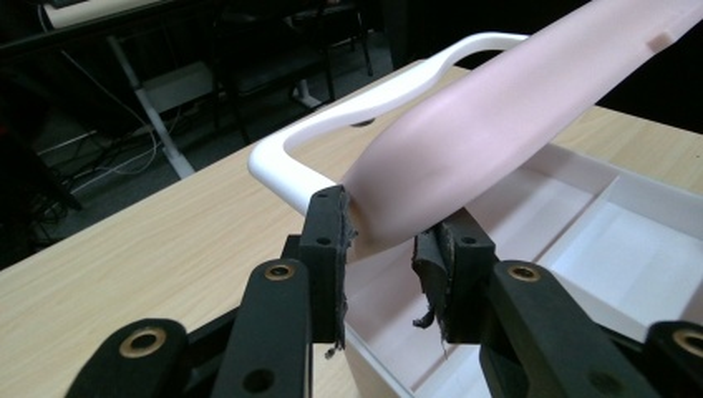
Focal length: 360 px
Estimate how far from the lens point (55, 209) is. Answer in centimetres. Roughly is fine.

Close to 153 cm.

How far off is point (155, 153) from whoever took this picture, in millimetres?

Point (155, 153) sits about 1752 mm away.

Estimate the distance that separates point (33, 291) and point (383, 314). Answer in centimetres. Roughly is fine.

Best guess: 43 cm.

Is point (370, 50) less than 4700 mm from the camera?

Yes.

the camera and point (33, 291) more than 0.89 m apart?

No.

